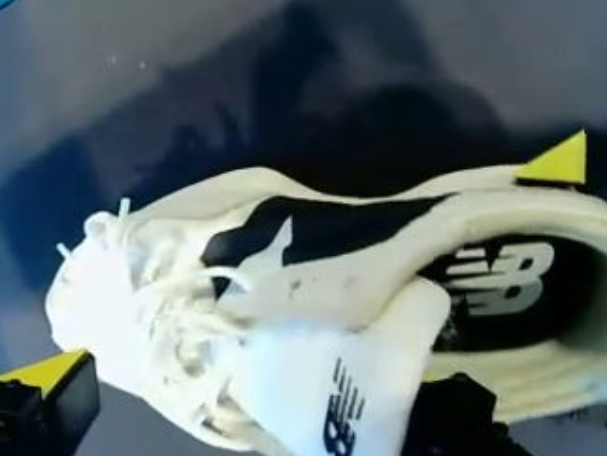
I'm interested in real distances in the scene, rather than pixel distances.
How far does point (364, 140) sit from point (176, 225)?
0.10 meters

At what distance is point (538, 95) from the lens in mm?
171

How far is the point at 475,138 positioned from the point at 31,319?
1.071 feet

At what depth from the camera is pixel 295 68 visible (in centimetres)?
19.1

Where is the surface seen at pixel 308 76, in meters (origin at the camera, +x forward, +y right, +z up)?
(0.190, 0.004, 0.075)

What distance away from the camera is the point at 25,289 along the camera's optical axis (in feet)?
0.82

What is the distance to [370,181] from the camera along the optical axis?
0.19 m

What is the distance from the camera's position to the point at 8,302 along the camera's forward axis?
0.844 feet

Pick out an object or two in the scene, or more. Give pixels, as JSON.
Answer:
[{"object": "laces", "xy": [119, 289]}]

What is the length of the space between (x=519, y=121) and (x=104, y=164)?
0.773ft

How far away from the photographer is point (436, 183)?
181 millimetres

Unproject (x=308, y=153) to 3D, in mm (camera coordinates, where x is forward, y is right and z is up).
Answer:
(197, 3, 37)

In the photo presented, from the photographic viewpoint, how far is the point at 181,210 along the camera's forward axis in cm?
17.1

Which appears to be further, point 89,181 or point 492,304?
point 89,181

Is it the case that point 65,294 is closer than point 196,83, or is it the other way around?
point 65,294

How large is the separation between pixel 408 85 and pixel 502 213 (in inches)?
3.90

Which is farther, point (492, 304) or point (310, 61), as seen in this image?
point (310, 61)

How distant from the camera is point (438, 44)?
0.578 ft
